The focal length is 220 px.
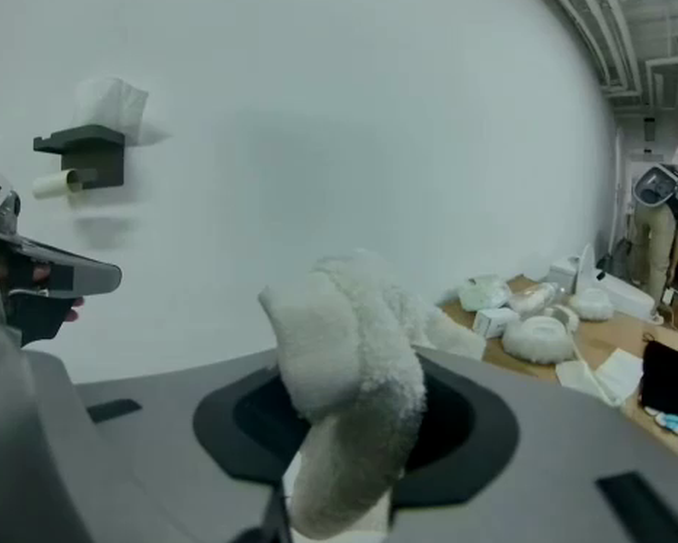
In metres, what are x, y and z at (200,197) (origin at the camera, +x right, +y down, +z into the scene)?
(-0.266, -0.132, 0.365)

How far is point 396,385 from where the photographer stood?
73 millimetres

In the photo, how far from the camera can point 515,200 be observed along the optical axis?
65.7cm

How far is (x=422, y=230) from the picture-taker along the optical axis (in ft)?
1.80

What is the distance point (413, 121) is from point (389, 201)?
8.57 inches

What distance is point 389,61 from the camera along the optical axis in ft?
1.22

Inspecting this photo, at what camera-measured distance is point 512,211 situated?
26.31 inches

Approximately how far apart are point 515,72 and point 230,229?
1.14 m

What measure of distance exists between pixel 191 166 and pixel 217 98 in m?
0.14

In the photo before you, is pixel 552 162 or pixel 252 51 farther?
pixel 552 162

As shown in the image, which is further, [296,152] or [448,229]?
[448,229]

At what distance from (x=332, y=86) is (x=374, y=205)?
28.3 centimetres

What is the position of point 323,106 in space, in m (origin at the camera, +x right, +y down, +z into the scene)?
(-0.037, -0.335, 0.375)

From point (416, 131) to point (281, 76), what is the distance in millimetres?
341

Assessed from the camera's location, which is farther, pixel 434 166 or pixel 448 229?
pixel 448 229

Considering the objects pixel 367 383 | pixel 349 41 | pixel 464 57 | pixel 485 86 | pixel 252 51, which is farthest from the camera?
pixel 485 86

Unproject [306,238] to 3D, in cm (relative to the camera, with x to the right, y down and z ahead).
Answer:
(-7.0, -7.0, 45.8)

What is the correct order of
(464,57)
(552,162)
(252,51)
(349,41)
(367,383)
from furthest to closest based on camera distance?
1. (552,162)
2. (464,57)
3. (349,41)
4. (252,51)
5. (367,383)

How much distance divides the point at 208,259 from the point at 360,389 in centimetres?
43.0

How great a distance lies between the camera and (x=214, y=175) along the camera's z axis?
360mm

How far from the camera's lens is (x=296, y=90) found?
1.142ft

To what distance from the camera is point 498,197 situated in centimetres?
61.8

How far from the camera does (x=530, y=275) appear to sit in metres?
0.85
